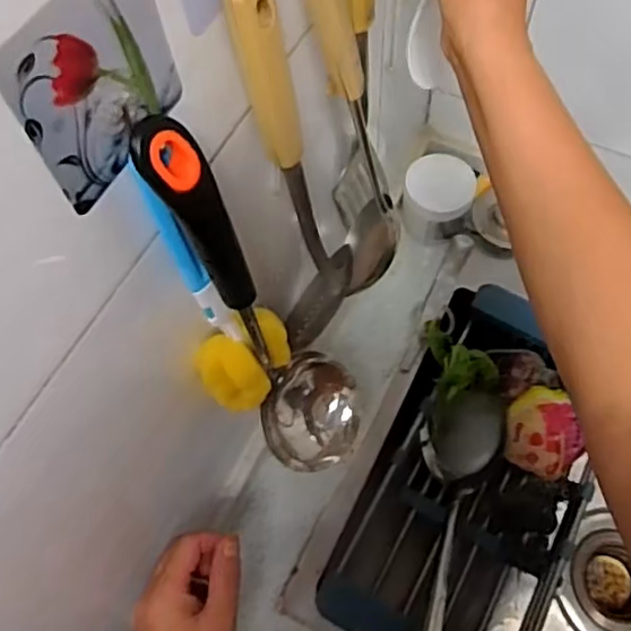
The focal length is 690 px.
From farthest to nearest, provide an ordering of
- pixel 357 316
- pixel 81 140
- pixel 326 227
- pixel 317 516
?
pixel 357 316 > pixel 317 516 > pixel 326 227 > pixel 81 140

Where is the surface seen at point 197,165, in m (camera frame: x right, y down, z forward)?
(-0.049, -0.064, 0.286)

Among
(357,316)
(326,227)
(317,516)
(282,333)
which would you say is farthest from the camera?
(357,316)

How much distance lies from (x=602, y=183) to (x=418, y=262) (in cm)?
43.7

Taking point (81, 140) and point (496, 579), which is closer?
point (81, 140)

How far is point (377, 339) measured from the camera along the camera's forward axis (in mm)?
743

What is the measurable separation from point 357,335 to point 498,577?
11.57 inches

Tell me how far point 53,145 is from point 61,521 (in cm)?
34.4

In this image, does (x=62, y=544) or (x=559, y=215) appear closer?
(x=559, y=215)

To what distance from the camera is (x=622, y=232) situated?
33.3 cm

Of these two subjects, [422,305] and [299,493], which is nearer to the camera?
[299,493]

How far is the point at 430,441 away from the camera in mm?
764

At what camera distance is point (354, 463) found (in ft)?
2.288

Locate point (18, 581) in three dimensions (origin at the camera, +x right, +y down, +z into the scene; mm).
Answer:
(-188, 167, 472)

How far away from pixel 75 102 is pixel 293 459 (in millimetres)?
331

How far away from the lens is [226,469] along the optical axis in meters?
0.664

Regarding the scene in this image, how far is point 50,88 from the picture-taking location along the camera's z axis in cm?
23.0

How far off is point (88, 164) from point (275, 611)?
500 millimetres

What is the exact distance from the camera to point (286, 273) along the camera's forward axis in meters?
0.591

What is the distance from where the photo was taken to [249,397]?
1.593 ft

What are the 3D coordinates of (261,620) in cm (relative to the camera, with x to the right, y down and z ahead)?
(-4.6, 26.5, 64.3)

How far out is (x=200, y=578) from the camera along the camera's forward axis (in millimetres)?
507

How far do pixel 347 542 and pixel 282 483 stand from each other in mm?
82
